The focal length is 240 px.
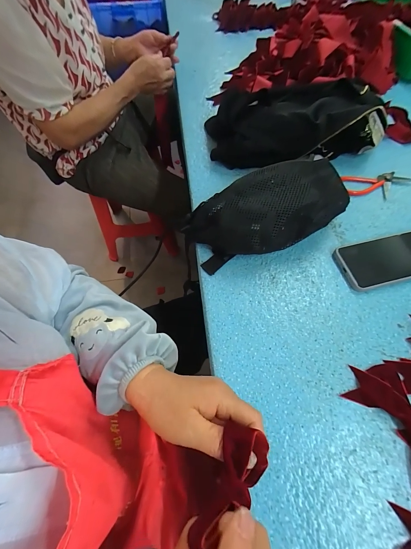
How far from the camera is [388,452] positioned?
0.866ft

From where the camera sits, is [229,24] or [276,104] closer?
[276,104]

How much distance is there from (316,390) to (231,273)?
7.55 inches

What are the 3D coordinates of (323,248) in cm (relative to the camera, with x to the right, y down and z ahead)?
(19.6, -4.3, 39.3)

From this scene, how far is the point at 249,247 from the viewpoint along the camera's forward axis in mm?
343

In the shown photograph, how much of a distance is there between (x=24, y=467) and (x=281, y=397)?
9.99 inches

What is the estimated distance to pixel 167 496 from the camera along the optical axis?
0.366 metres

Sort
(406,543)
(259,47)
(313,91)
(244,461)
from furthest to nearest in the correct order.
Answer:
(259,47), (313,91), (406,543), (244,461)

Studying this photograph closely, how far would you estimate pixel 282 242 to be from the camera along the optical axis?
1.107 feet

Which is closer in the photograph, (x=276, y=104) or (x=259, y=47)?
(x=276, y=104)

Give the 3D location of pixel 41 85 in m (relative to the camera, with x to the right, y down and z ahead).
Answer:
(-0.330, -0.379, 0.478)

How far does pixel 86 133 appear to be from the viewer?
1.844ft

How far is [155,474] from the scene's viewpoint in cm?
37.5

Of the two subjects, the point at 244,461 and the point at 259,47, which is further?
the point at 259,47

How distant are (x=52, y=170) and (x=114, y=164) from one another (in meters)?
0.244

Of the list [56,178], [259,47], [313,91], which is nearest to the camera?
[313,91]

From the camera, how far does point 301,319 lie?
13.30 inches

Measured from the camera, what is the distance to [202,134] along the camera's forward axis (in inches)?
21.06

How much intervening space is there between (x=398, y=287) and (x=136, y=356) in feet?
1.255

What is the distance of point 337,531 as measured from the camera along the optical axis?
9.24 inches

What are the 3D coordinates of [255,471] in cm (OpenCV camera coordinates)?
(3.9, 15.2, 18.4)

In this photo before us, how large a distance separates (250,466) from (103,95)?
789 mm

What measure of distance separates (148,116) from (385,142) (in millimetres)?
682
